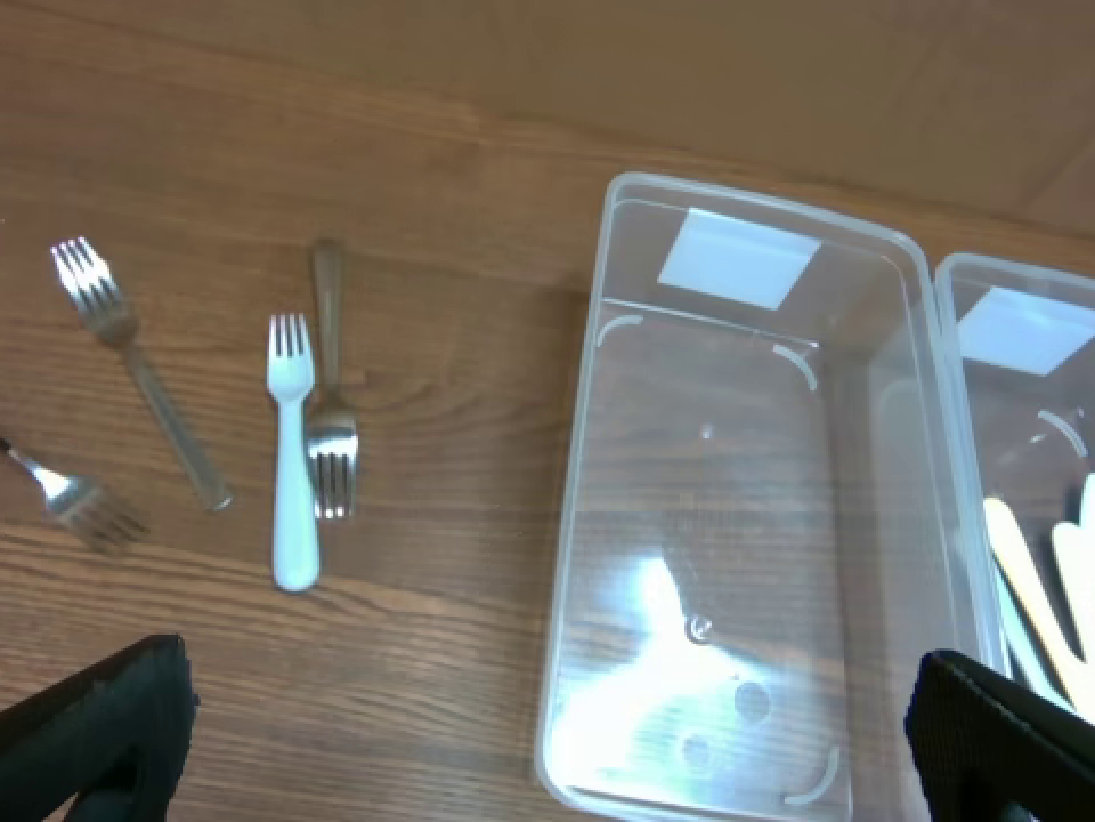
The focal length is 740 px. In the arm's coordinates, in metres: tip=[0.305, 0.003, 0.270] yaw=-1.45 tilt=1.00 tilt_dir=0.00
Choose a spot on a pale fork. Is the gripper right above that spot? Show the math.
Pale fork: at (290, 355)
Going straight down, the gripper lands at: (439, 796)
Error right in the image ~ -0.104 m
Error up in the image ~ 0.223 m
Image right, in the arm's axes = (cos(yaw), sin(yaw)) = (cos(-1.45), sin(-1.45)) = (0.121, -0.993)
Image up, in the arm's axes = (-sin(yaw), cos(yaw)) = (0.993, 0.121)
Move = error right * image right + error up * image up = -0.104 * (0.121, -0.993) + 0.223 * (0.993, 0.121) = (0.209, 0.130) m
New position = tip + move = (0.305, 0.003) + (0.209, 0.130) = (0.514, 0.133) m
Distance to move = sqrt(0.209**2 + 0.130**2) = 0.246 m
Lined up (within 0.02 m)? 0.246 >= 0.02, so no
